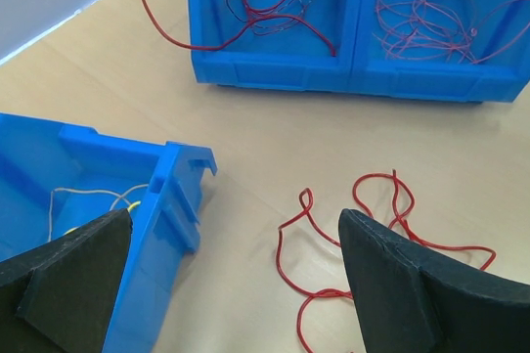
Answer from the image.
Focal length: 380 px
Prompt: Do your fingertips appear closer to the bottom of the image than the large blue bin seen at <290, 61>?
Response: yes

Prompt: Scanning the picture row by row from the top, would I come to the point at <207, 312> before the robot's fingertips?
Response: no

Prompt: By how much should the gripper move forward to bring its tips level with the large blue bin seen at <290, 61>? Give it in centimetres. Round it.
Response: 23

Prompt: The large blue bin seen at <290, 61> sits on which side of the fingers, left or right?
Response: right

